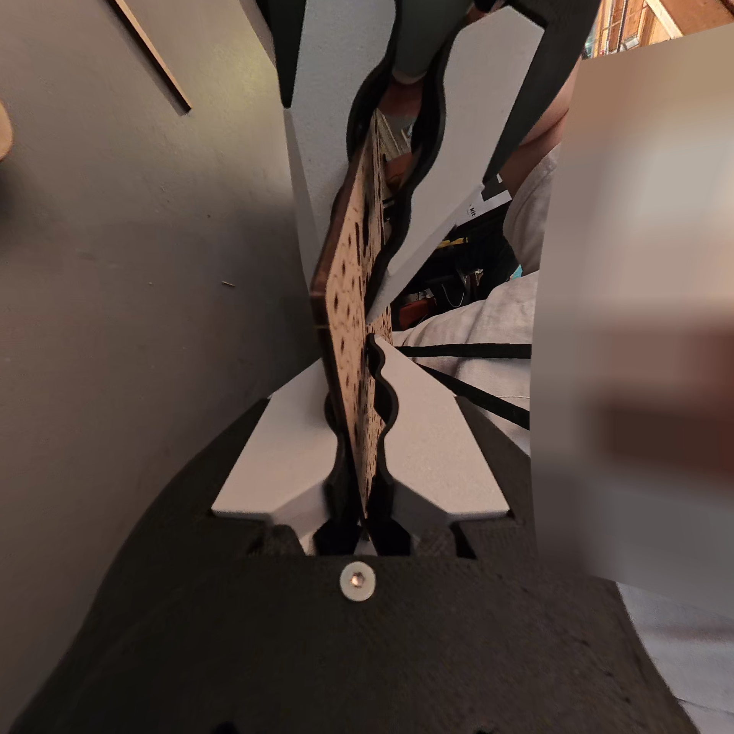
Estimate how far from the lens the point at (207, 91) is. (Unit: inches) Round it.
6 inches.
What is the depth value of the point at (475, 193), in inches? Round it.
4 inches.
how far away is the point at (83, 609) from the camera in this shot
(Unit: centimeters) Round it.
7 centimeters.
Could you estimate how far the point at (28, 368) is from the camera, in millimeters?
74 millimeters.
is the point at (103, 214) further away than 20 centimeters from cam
No.
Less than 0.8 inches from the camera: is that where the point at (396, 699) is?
No.
